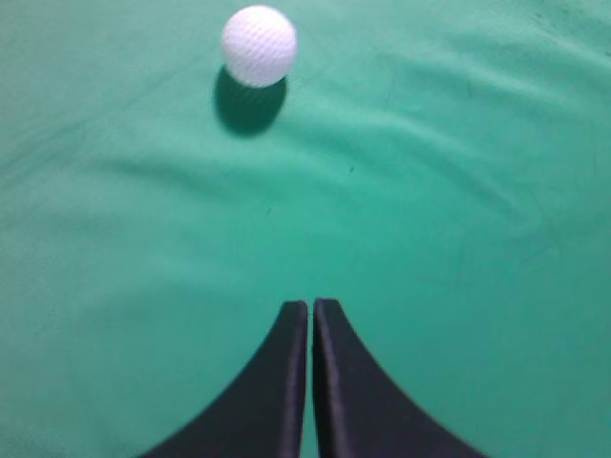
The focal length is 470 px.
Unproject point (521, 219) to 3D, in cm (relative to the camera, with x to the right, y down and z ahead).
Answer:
(12.5, 0.4, 27.4)

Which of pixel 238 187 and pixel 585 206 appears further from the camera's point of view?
pixel 585 206

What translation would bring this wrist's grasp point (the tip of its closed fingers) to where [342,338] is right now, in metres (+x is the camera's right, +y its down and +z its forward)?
(0.005, -0.006, -0.025)

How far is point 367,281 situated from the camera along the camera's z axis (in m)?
0.260

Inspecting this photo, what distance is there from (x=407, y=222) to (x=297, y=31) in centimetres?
12.8

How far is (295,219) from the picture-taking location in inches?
10.24

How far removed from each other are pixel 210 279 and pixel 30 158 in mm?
114

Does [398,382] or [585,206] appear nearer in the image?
[398,382]

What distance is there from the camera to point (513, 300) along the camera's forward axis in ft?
0.877

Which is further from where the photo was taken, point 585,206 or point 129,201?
point 585,206

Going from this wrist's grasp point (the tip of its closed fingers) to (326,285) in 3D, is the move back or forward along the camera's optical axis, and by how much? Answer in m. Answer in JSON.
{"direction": "forward", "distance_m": 0.137}

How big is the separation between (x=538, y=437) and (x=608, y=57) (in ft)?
0.754

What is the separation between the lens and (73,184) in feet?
0.821

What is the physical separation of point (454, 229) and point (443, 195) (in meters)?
0.021

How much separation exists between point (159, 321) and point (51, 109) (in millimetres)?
128

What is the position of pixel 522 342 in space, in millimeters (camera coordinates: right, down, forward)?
(121, 72, 265)

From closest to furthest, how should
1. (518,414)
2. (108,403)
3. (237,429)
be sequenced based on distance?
(237,429)
(108,403)
(518,414)

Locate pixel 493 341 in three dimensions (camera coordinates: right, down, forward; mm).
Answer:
(104, 71, 263)

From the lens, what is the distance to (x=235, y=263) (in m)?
0.254

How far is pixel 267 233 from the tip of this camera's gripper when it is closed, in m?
0.141

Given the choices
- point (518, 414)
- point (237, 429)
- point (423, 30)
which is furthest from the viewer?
point (423, 30)

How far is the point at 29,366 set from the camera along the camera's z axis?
0.237 metres

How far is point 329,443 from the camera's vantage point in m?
0.074

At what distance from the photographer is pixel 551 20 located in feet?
0.960

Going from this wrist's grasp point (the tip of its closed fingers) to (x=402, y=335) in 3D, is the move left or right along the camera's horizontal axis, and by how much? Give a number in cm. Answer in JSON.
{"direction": "right", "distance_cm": 5.1}

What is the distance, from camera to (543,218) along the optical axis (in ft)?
0.904

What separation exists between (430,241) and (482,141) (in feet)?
0.223
